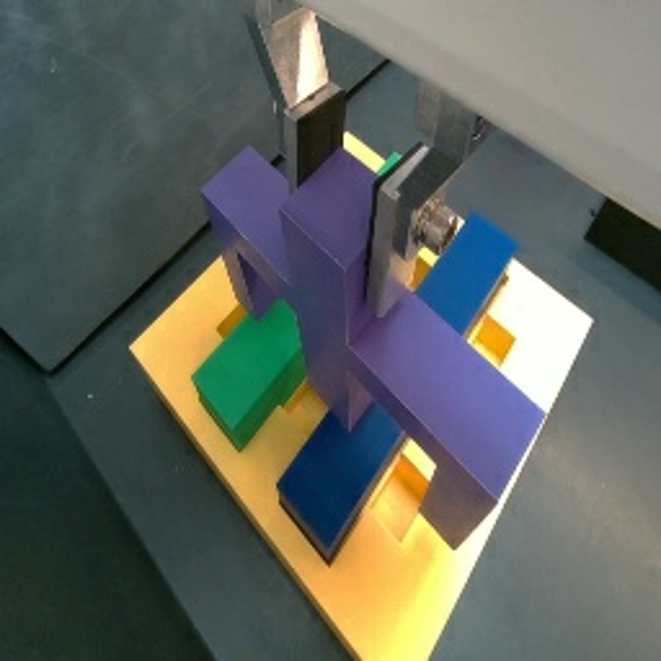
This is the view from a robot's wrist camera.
**Question:** Which object lies further away from the lens, the spot at <145, 416> or the spot at <334, 344>? Reply in plain English.
**Answer:** It would be the spot at <145, 416>.

**Question:** does the spot at <269, 411> sit closer to the lens than the spot at <52, 577> does
**Answer:** no

**Question:** From the camera's point of view, which is nearer: the spot at <502, 189> or the spot at <378, 628>? Reply in plain English.
**Answer:** The spot at <378, 628>.

**Question:** Taking depth into account, what's the distance between the spot at <298, 391> and the spot at <502, 189>? Reply in plain English.
**Answer:** My estimate is 0.280 metres.

**Question:** Give the depth of the spot at <298, 391> relative to the camera. Reply in plain English.
**Answer:** Around 0.273 metres.

